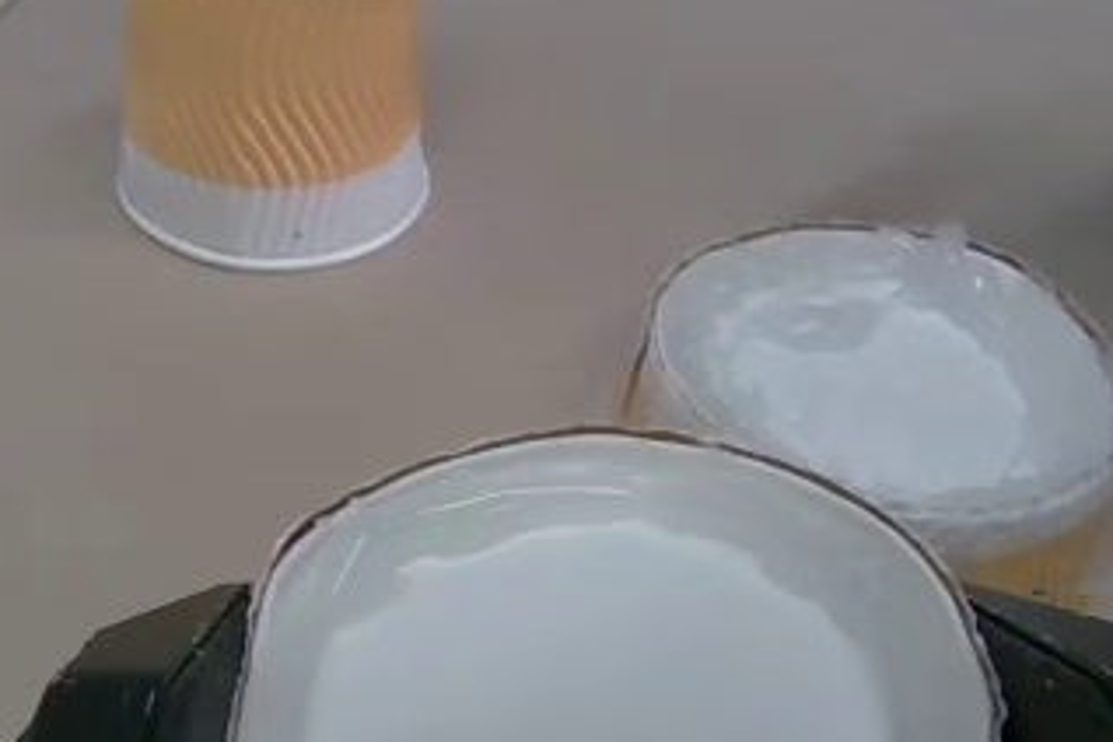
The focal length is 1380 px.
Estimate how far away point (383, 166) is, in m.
0.30
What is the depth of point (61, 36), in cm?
36.3
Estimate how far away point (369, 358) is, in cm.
27.6
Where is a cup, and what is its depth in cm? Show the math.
Pixel: (274, 155)
Endpoints: (127, 8), (414, 8)
Apparent span = 414 - 127 = 287 px
Real span ≈ 5.9 cm
Distance = focal length · real span / apparent span = 1380 · 5.9 / 287 = 28.4 cm
